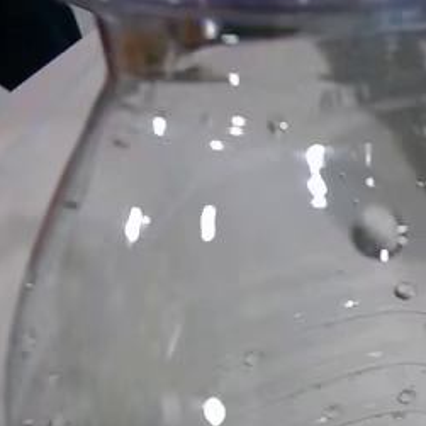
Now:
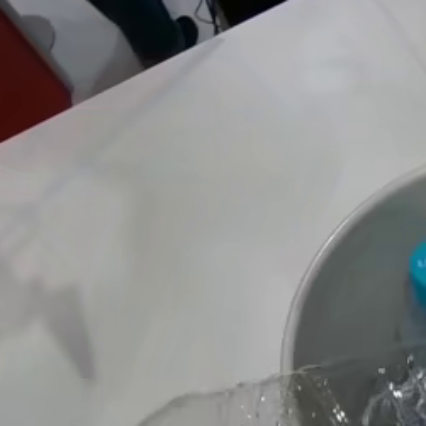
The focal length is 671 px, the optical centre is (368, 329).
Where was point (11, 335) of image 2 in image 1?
out of view
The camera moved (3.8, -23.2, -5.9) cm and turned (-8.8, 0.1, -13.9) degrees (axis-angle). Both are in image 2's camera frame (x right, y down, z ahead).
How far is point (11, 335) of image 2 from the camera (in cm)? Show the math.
Match in image 1: out of view, so can't triangulate
Depth by eye ≈ 63.9 cm
